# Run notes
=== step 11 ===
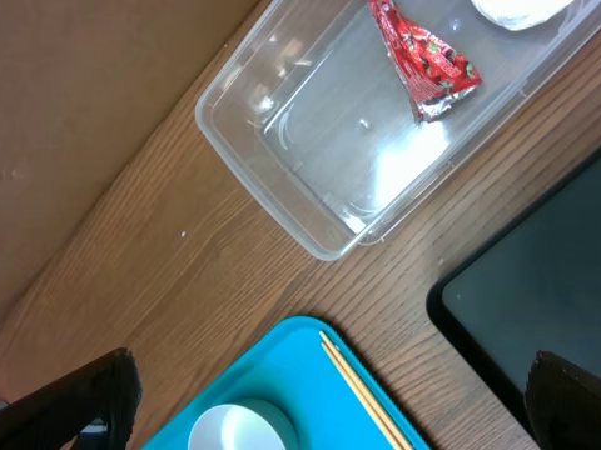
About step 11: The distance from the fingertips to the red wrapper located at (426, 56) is 13.7 inches.
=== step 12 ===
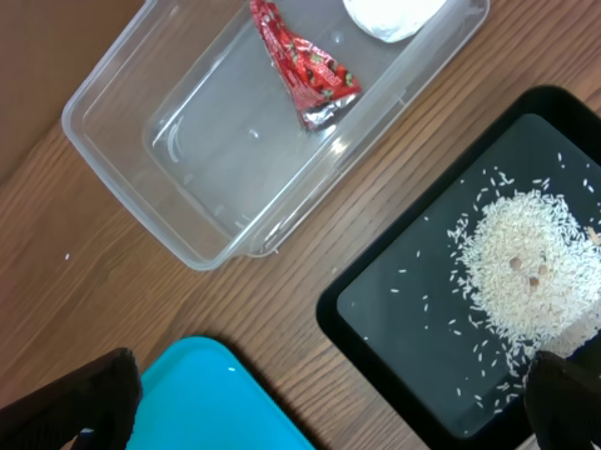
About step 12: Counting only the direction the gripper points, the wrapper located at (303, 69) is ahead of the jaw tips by 12.7 inches.
